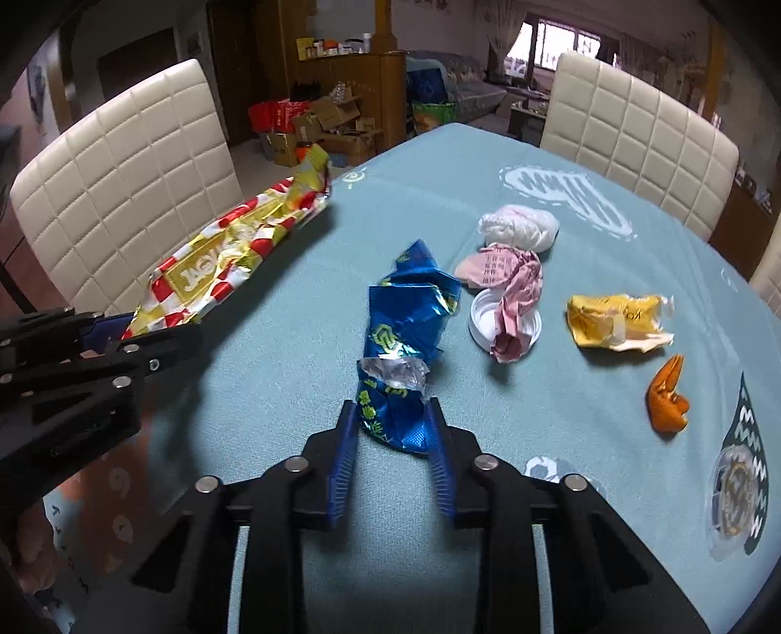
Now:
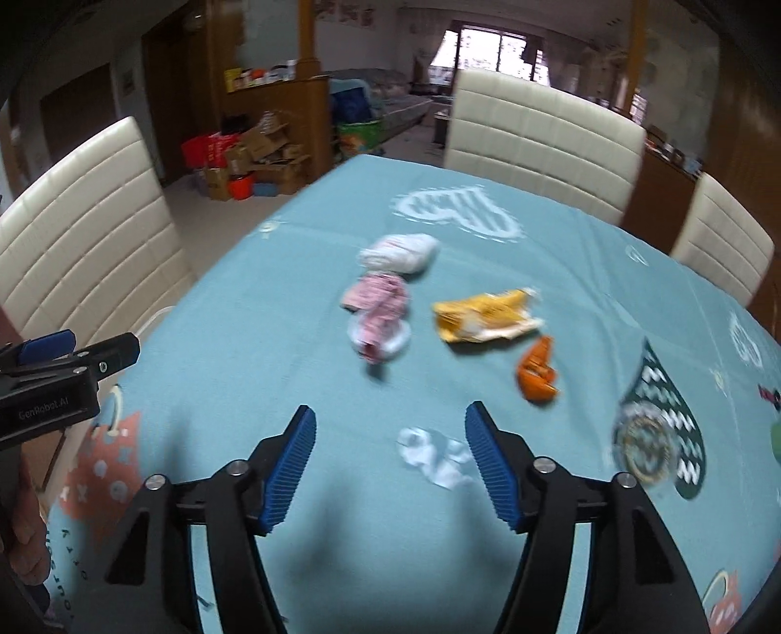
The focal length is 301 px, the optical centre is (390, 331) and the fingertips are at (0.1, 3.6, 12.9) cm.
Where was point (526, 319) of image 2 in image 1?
[657, 331]
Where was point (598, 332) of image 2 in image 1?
[708, 358]
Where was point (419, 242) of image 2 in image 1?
[545, 217]
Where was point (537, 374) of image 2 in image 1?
[669, 400]
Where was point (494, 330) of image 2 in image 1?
[631, 339]
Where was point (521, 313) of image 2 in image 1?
[652, 323]
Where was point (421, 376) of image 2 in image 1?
[551, 386]
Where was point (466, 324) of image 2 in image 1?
[614, 327]
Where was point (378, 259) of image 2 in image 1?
[502, 228]
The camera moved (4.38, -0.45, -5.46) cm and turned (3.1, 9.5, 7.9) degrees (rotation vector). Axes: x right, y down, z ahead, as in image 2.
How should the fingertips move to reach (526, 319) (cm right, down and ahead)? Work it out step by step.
Match in image 1: (657, 331)
Lens distortion: too large to triangulate
Estimated depth ≈ 22.6 cm
Right of the camera ≈ 11.1 cm
Down from the camera ≈ -1.0 cm
Offset = (right, down, depth) − fingertips = (11.1, -1.0, 22.6) − (0.1, 3.6, 12.9) = (11.0, -4.6, 9.7) cm
Between the fingers? no
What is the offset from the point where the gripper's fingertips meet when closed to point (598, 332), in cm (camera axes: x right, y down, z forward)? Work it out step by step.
Match in image 1: (708, 358)
Lens distortion: too large to triangulate
Estimated depth ≈ 23.8 cm
Right of the camera ≈ 19.9 cm
Down from the camera ≈ 0.1 cm
Offset = (right, down, depth) − fingertips = (19.9, 0.1, 23.8) − (0.1, 3.6, 12.9) = (19.8, -3.5, 10.9) cm
Between the fingers? no
